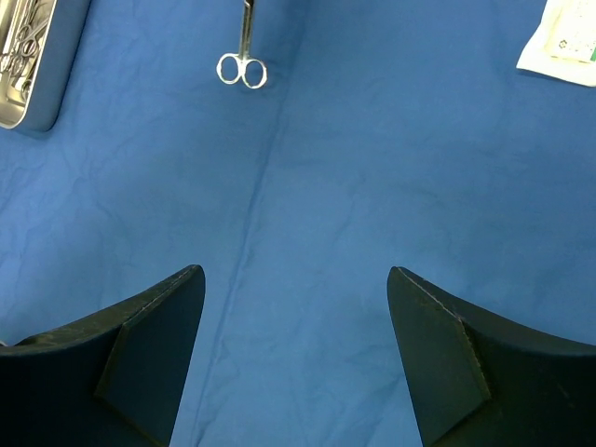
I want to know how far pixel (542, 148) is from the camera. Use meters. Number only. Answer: 0.287
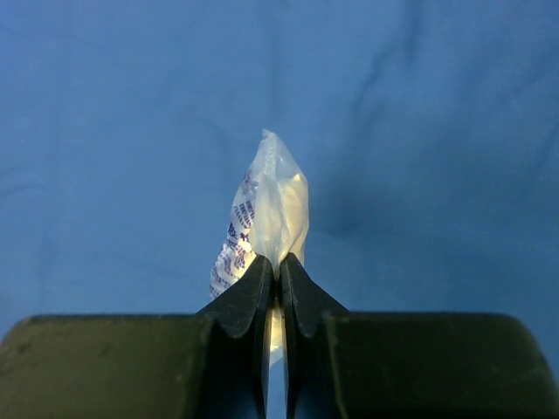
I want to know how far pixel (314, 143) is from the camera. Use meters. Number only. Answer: 0.265
